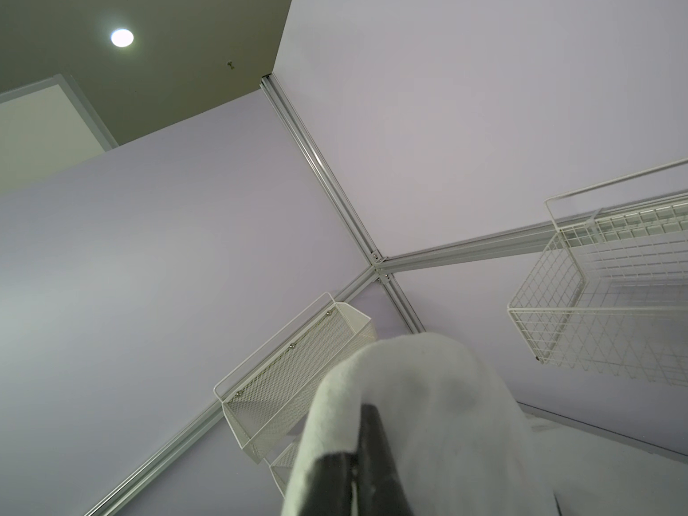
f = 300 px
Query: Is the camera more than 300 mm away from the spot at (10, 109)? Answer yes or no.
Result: yes
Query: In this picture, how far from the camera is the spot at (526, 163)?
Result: 39 cm
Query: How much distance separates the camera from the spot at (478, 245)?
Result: 52 cm
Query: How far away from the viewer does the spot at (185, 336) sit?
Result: 63 cm
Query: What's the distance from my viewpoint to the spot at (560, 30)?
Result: 30 cm
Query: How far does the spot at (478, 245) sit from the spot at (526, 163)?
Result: 16 cm
